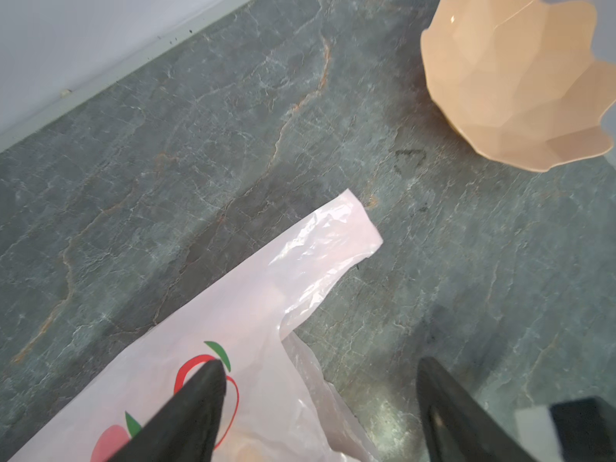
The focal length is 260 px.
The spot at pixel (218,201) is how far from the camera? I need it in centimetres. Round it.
31
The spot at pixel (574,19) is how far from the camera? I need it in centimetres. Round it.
31
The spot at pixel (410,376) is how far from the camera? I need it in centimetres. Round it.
29
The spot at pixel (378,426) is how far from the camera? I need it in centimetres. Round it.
28
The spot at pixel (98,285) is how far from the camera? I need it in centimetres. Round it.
29
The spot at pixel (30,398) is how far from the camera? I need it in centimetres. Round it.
27
